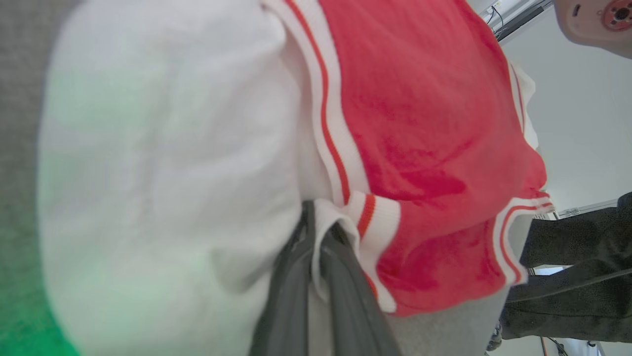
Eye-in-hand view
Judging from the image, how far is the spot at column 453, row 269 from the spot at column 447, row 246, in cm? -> 1.5 centimetres
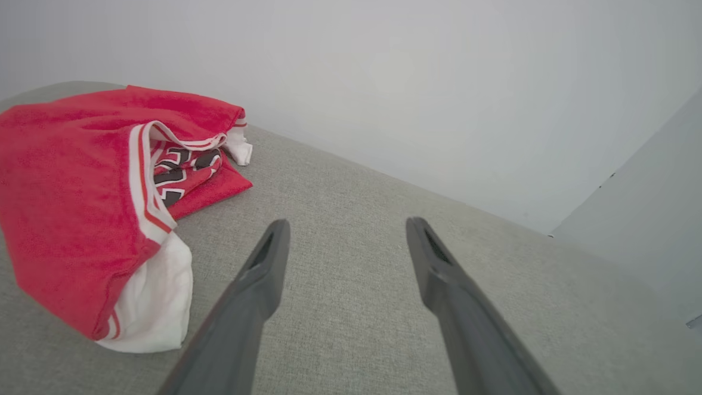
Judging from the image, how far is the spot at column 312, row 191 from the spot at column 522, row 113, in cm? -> 49.0 centimetres
